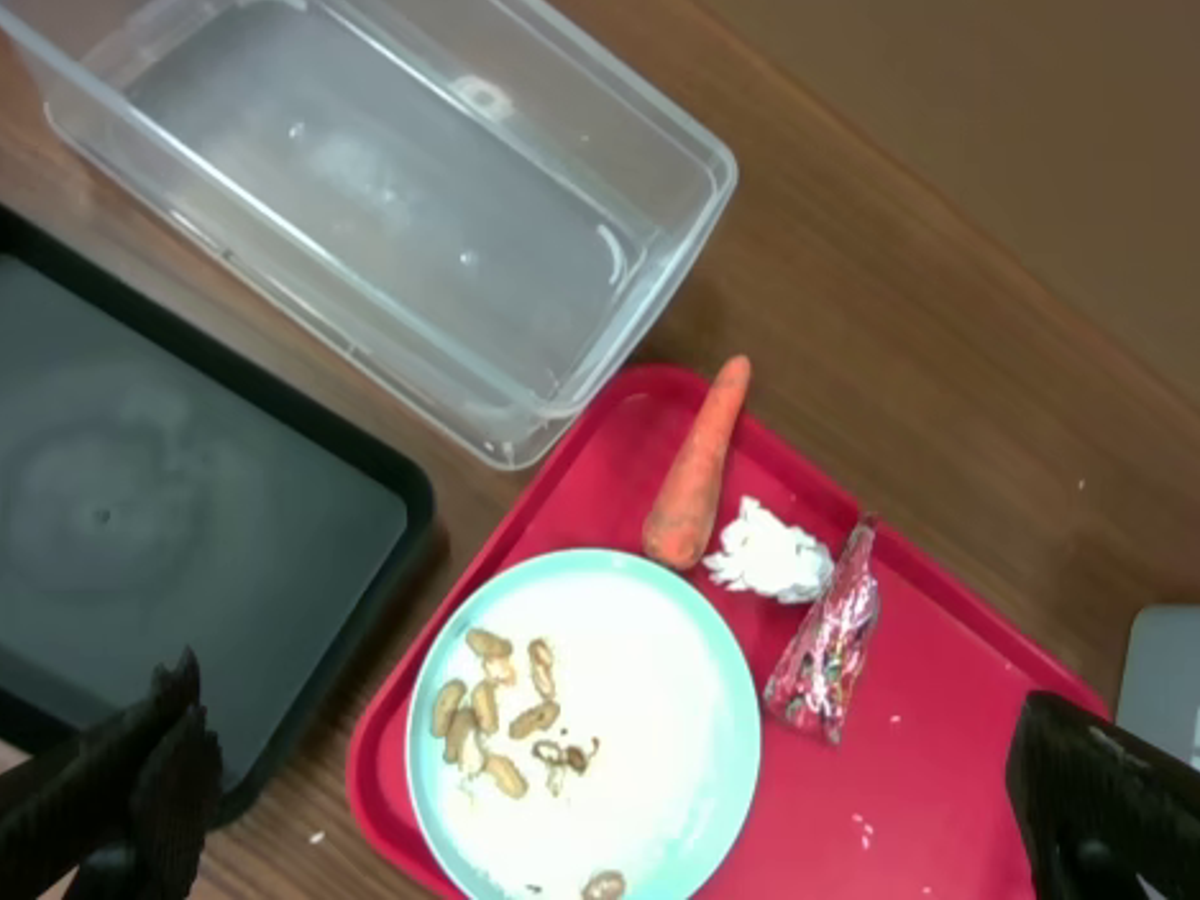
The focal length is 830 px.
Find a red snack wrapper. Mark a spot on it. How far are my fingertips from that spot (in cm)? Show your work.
Where the fingertips would meet: pixel (605, 735), depth ≈ 9.5 cm
Red snack wrapper: pixel (820, 668), depth ≈ 48.1 cm
Ahead = object depth - fingertip depth = 48.1 - 9.5 = 38.6 cm
Right of the fingertips ≈ 12.0 cm
Down from the fingertips ≈ 9.8 cm
Distance = √(ahead² + right² + down²) = √(38.6² + 12.0² + 9.8²) = 41.6 cm
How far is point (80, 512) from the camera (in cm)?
38.8
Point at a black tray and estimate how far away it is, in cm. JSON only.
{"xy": [85, 504], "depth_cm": 39.0}
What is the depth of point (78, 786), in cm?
7.3
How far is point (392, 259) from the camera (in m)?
0.47
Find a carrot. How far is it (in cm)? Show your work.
Location: (676, 533)
Edge pixels: (663, 564), (748, 364)
Size in the image = √((748 - 663)² + (564 - 364)²) = 217 px
Physical size ≈ 12.8 cm
Distance = focal length · physical size / size in the image = 830 · 12.8 / 217 = 49.0 cm
